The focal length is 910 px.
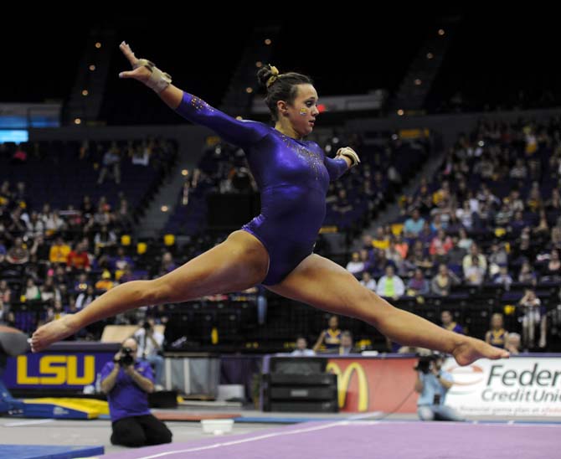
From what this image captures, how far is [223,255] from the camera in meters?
4.43

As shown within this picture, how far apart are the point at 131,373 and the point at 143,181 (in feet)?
47.4

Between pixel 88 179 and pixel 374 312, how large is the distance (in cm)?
1987

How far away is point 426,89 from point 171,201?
26.5ft

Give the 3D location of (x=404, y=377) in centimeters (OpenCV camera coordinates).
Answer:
(176, 210, 1295)

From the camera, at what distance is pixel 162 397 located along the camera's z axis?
13883 millimetres

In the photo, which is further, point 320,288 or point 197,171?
point 197,171

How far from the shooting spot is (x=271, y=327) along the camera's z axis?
16.2m

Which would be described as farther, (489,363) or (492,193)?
(492,193)

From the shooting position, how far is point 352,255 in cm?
1684

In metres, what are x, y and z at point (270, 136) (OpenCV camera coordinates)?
(-0.05, -0.47, 4.66)

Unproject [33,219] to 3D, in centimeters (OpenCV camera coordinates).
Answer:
(-562, -24, 2077)

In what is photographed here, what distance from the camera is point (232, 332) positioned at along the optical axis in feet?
51.8

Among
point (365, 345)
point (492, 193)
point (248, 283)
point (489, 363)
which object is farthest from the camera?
point (492, 193)

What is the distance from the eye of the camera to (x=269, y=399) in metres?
13.5

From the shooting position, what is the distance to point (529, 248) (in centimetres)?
1569

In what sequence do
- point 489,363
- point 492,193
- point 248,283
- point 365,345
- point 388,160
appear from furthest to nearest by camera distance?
point 388,160 → point 492,193 → point 365,345 → point 489,363 → point 248,283

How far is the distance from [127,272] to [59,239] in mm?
2614

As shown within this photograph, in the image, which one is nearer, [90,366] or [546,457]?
[546,457]

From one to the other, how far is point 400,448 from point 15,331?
2.41m

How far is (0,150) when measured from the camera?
24.7m

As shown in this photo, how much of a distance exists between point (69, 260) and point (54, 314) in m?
3.27

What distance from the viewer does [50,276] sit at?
17.6 m
